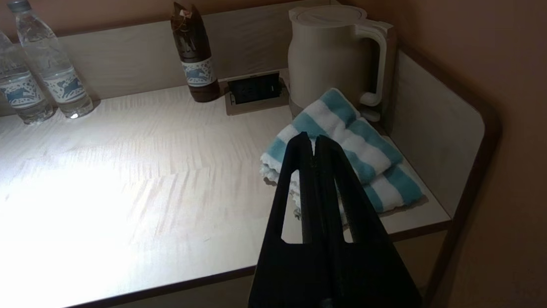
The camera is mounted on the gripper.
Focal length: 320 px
distance from camera to pixel x=388, y=114: 51.7 centimeters
distance from camera to the cloth: 43.4 centimeters
